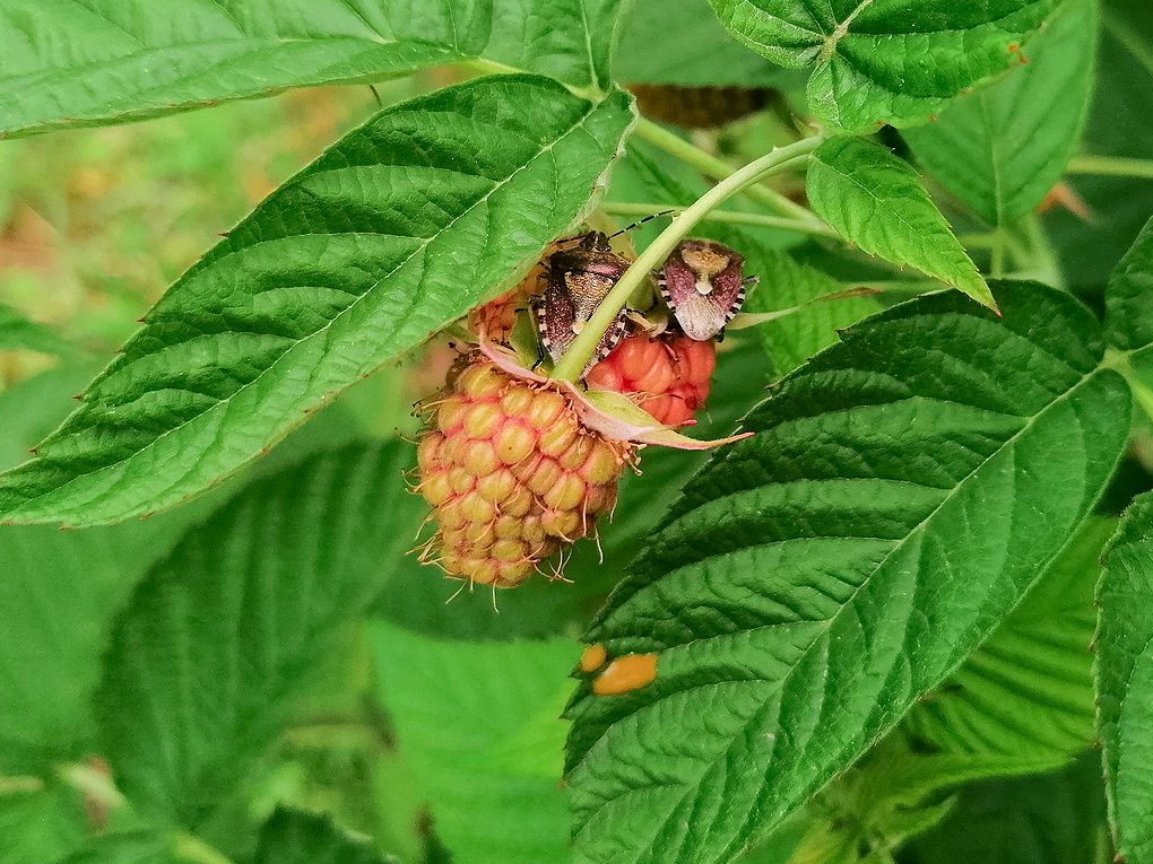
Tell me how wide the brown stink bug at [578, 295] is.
0.007m
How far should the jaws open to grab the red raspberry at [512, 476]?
0.017m
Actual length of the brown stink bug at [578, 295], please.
0.012m
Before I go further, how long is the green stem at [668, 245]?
0.031m
